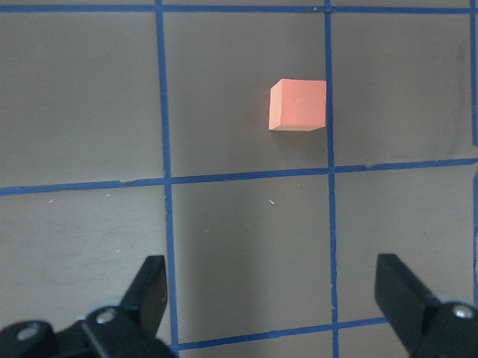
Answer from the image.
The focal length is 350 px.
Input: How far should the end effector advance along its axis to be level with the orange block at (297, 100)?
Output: About 31.0 centimeters.
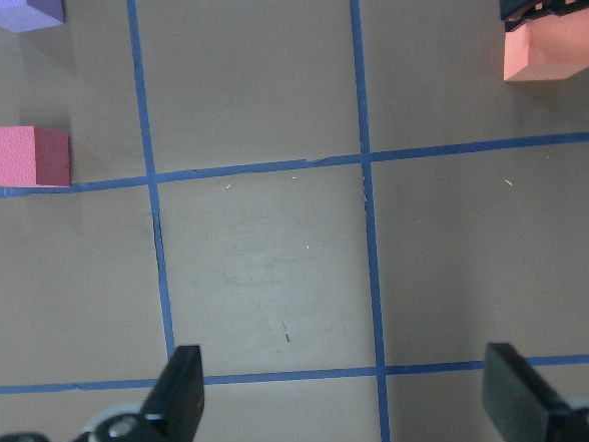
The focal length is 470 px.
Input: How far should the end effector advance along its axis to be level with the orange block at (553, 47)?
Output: About 30.3 centimeters.
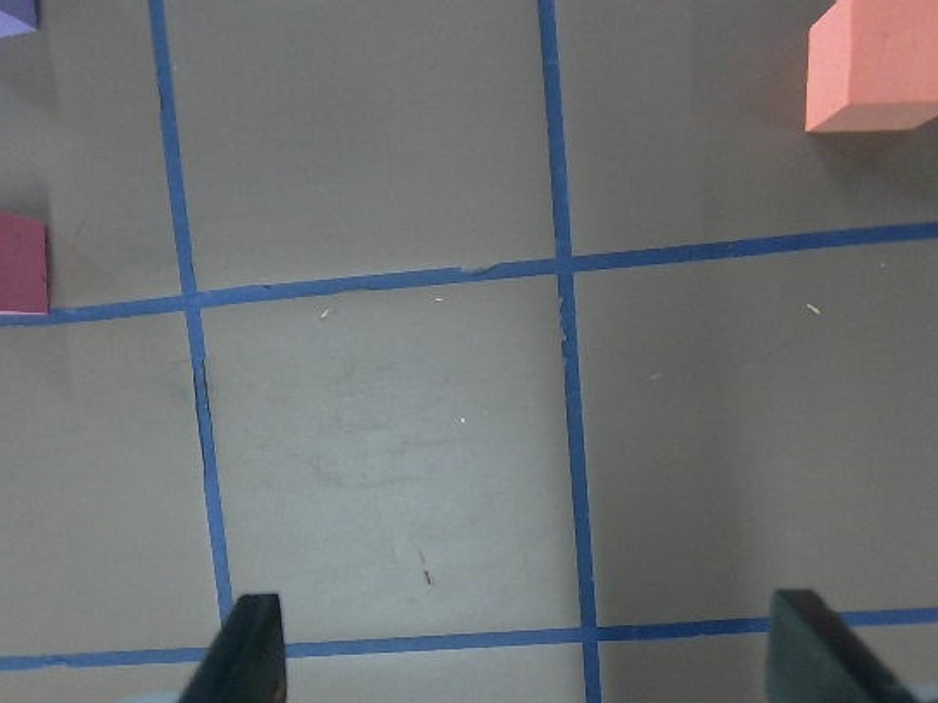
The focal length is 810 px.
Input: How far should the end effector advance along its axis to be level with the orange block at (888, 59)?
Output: About 29.8 centimeters.
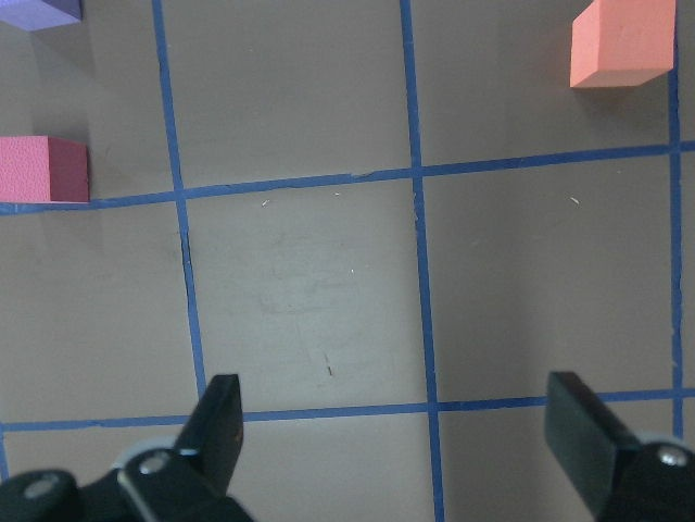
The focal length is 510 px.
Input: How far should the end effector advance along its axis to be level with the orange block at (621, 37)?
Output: About 29.3 centimeters.
